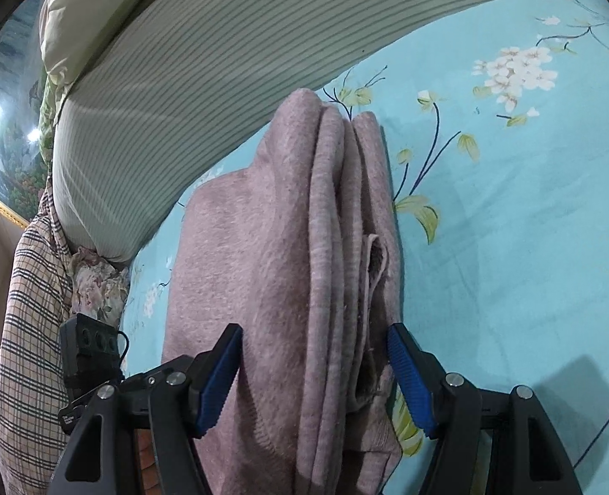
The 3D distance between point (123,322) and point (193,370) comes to 28.1 inches.
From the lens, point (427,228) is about 4.7 inches away.
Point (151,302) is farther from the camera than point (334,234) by 12.4 inches.
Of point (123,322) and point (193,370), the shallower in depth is point (193,370).
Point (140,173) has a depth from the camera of 15.2 inches.
